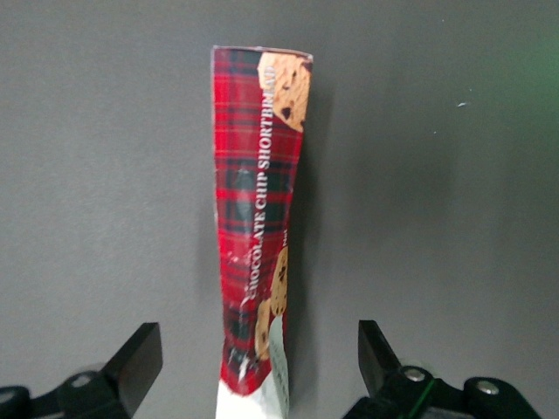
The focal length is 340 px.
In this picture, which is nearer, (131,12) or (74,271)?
(131,12)

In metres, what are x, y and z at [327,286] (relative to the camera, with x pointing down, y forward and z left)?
(0.051, 0.236, -0.032)

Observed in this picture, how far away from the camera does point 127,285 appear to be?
218 millimetres

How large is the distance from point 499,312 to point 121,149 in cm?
29.5

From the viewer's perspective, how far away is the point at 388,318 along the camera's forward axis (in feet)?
0.812

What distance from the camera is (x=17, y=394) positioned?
9.6 centimetres

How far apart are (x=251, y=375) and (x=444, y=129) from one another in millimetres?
197

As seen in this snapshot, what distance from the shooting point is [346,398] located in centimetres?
25.3

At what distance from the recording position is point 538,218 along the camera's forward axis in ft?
0.822

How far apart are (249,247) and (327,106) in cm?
12.6

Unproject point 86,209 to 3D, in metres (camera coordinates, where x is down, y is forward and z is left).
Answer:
(-0.003, 0.207, 0.120)

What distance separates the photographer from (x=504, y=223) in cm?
24.8

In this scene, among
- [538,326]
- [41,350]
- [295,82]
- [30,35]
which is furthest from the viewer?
[538,326]

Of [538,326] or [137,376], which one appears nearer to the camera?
[137,376]

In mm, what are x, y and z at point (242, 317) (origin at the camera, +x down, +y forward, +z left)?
(41, 136, 16)

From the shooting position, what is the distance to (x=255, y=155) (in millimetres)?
122

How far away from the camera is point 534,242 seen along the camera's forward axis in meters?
0.254

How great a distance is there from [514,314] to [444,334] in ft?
0.195

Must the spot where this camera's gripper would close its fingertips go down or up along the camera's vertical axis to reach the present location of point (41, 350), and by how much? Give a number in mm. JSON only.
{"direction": "down", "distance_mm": 36}

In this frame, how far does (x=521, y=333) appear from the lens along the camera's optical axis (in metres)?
0.267

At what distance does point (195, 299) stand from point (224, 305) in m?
0.094

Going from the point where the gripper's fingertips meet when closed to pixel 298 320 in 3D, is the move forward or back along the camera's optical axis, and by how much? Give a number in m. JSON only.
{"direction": "forward", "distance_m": 0.074}

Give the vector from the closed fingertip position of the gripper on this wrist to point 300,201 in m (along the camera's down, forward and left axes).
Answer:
(-0.061, 0.060, -0.024)

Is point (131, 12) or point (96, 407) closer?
point (96, 407)

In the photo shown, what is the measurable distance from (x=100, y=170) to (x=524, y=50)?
0.287 metres

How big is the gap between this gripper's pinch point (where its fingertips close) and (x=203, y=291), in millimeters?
74

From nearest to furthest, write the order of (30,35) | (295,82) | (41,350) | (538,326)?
(295,82) < (30,35) < (41,350) < (538,326)
